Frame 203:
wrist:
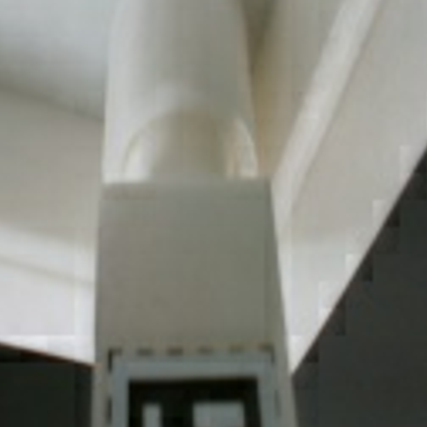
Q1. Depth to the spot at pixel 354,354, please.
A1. roughly 8.2 inches

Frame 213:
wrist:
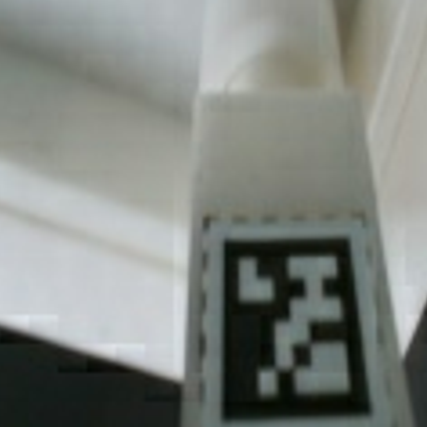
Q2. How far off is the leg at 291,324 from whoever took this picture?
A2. roughly 3.2 inches

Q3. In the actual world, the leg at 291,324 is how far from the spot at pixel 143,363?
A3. roughly 3.0 inches

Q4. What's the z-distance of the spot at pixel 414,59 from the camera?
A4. roughly 4.7 inches

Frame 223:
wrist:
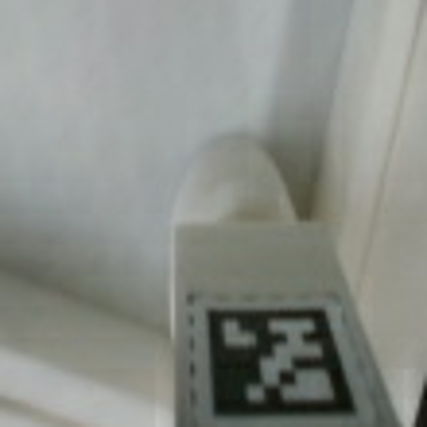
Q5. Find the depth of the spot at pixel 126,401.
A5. roughly 5.6 inches

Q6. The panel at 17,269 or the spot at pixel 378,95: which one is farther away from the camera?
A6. the panel at 17,269

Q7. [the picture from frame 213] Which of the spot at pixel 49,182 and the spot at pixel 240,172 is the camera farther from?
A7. the spot at pixel 49,182

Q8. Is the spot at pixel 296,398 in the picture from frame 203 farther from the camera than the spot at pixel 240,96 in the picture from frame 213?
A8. yes

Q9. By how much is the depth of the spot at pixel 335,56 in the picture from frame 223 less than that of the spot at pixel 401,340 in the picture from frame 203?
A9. 1.9 inches

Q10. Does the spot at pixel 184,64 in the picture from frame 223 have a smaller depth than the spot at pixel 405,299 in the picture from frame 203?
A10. yes

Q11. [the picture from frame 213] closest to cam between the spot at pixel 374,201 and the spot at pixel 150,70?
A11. the spot at pixel 374,201

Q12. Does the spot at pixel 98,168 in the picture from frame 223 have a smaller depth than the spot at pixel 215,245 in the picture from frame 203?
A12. no

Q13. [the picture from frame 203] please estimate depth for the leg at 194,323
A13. roughly 3.4 inches

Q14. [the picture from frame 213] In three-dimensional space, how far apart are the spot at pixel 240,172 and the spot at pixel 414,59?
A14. roughly 1.8 inches

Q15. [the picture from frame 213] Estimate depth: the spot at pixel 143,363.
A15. roughly 6.0 inches

